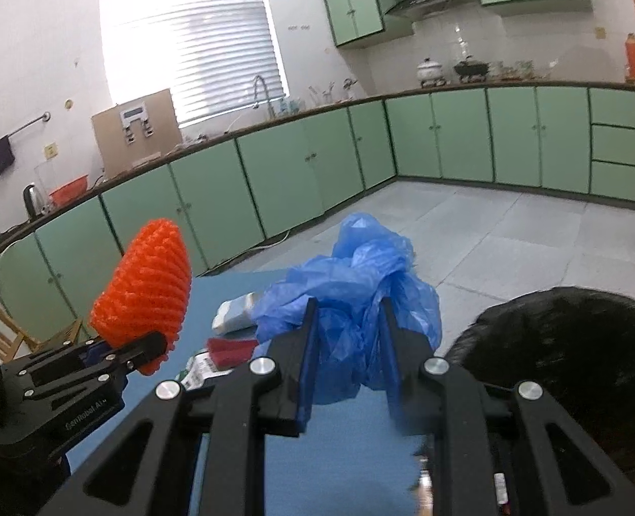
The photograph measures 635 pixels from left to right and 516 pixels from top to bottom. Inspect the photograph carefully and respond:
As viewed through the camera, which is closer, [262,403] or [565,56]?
[262,403]

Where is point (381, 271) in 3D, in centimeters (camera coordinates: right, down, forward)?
(2.4, 0.5, 11.7)

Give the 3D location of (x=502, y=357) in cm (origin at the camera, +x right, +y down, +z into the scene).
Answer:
(21.4, 12.3, 30.8)

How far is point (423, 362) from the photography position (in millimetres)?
80

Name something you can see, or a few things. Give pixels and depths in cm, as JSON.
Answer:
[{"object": "crumpled blue plastic bag", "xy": [349, 301], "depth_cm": 11.2}, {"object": "black bin", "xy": [587, 387], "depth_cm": 27.9}]

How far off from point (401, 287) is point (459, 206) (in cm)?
191.2

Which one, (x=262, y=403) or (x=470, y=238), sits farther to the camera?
(x=470, y=238)

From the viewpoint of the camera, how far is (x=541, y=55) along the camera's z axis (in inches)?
56.25

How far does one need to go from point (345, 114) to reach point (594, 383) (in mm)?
2187

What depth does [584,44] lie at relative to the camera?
111.8 cm

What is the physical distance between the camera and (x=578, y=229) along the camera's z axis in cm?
117.7

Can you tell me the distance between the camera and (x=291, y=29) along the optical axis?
84.10 inches

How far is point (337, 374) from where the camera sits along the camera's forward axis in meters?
0.109

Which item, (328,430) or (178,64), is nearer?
(328,430)

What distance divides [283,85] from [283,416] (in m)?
2.644

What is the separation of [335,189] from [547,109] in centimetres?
155.0

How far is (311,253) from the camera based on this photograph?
176.9cm

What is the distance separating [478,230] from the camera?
1483 mm
